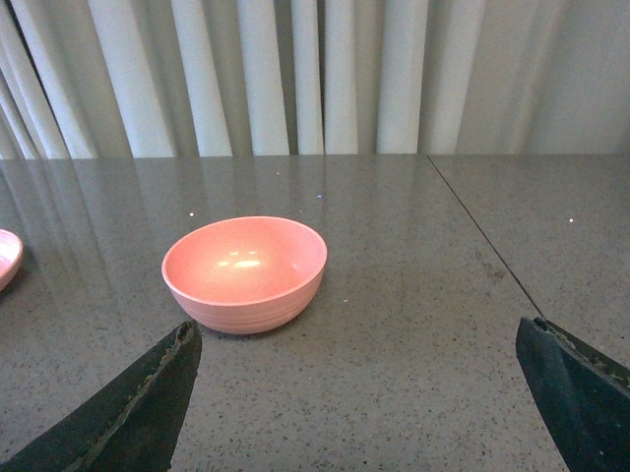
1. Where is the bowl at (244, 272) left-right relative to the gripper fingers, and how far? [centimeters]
About 8.0 cm to the left, I think.
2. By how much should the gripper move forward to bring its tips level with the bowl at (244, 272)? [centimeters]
Around 25.0 cm forward.
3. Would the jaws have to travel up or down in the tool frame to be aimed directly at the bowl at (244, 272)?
The gripper should go down.
